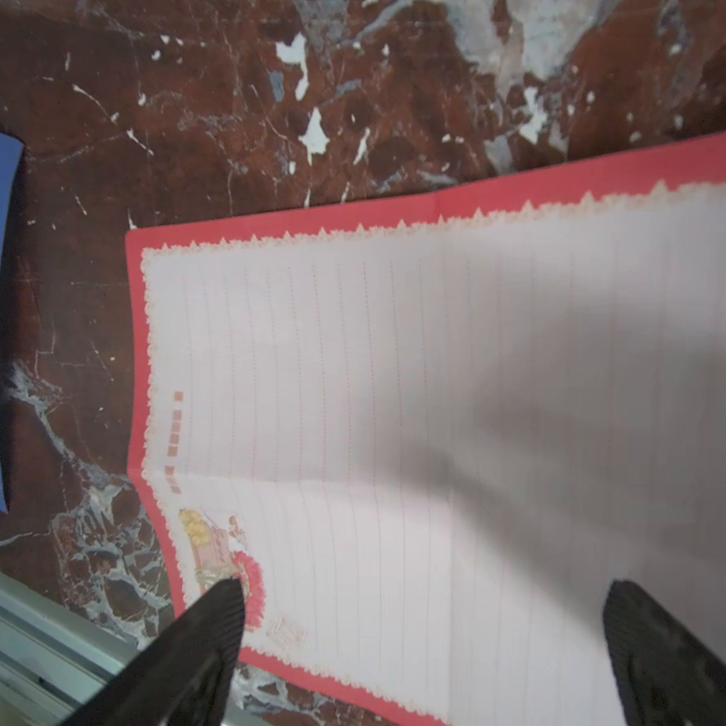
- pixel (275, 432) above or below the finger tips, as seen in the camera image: above
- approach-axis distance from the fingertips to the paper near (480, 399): 4.2 cm
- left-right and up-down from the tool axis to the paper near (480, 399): 1.6 cm right and 2.5 cm up
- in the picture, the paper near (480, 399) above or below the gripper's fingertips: above
